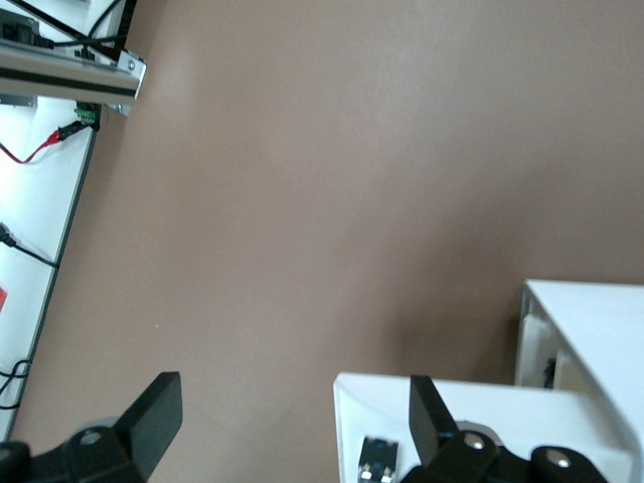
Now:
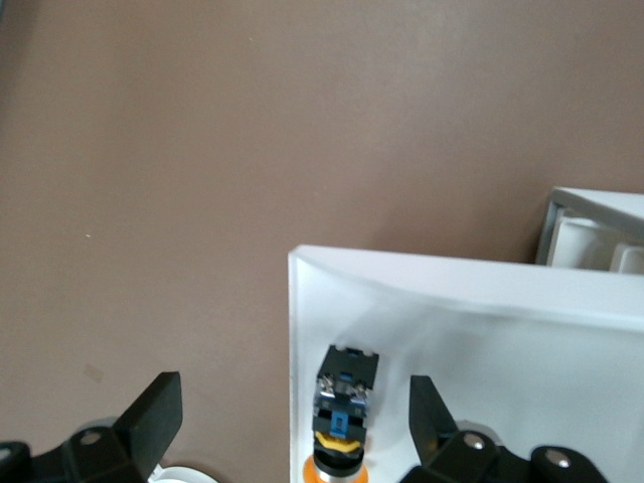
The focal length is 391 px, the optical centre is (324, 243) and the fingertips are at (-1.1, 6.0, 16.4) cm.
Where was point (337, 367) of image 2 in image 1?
[371, 456]
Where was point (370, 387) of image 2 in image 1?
[393, 470]
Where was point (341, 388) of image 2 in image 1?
[375, 472]
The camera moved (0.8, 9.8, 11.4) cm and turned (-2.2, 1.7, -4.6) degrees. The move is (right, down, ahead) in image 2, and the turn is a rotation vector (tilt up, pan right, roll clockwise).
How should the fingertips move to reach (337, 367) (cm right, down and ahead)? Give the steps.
In image 1: (371, 456)
Lens distortion: small
With the camera's turn undone = (371, 456) rotated by (2.2, -1.7, 4.6) degrees = (342, 439)
Shift in y = 439 - 367 = 72 px
Pixels from centre = 439 - 243 = 196 px
Depth = (focal length · move down - pixels from centre · move ahead) / shift = (391 · 9.8 - 196 · 11.4) / 72 = (3831.8 - 2234.4) / 72 = 1597.4 / 72 = 22.2 cm
Right of the camera = (x - centre x) · depth / focal length = (337 - 324) · 22.2 / 391 = 0.7 cm
Down from the camera = (y - centre y) · depth / focal length = (367 - 243) · 22.2 / 391 = 7.0 cm
From the fingertips = (right, down, depth) - fingertips = (0.7, 7.0, 22.2) - (-1.1, 6.0, 16.4) = (1.8, 1.0, 5.8) cm
Between the fingers? no
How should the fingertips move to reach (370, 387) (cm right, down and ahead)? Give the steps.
In image 1: (393, 470)
Lens distortion: small
With the camera's turn undone = (393, 470) rotated by (2.2, -1.7, 4.6) degrees = (362, 454)
Shift in y = 454 - 387 = 67 px
Pixels from centre = 454 - 243 = 211 px
Depth = (focal length · move down - pixels from centre · move ahead) / shift = (391 · 9.8 - 211 · 11.4) / 67 = (3831.8 - 2405.4) / 67 = 1426.4 / 67 = 21.3 cm
Right of the camera = (x - centre x) · depth / focal length = (370 - 324) · 21.3 / 391 = 2.5 cm
Down from the camera = (y - centre y) · depth / focal length = (387 - 243) · 21.3 / 391 = 7.8 cm
From the fingertips = (right, down, depth) - fingertips = (2.5, 7.8, 21.3) - (-1.1, 6.0, 16.4) = (3.6, 1.8, 4.9) cm
Between the fingers? no
